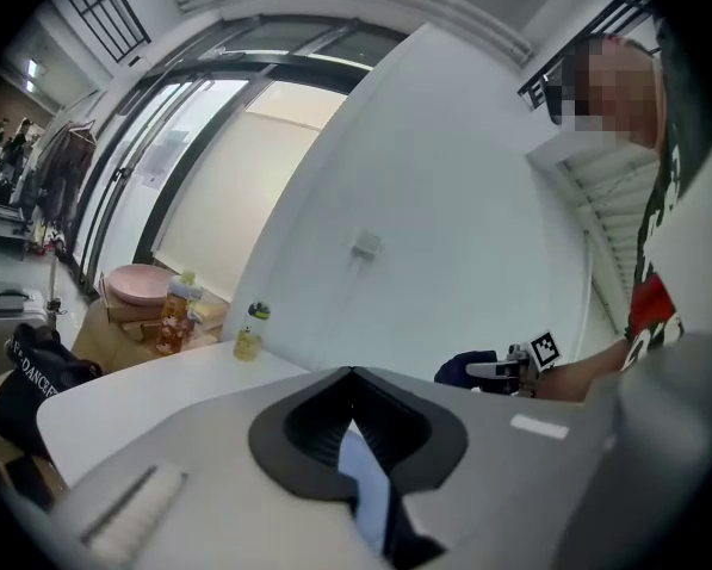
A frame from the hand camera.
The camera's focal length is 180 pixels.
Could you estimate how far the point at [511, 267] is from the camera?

74.0 cm.

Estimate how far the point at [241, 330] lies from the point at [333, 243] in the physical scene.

41.8 cm.

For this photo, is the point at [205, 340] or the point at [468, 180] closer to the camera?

The point at [205, 340].

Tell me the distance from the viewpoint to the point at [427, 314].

67.8 cm.

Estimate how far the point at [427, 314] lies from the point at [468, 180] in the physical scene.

67.9 cm.

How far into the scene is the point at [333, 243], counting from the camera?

64.3 cm.

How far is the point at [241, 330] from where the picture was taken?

45.3 cm.

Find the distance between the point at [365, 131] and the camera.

66.4 cm.

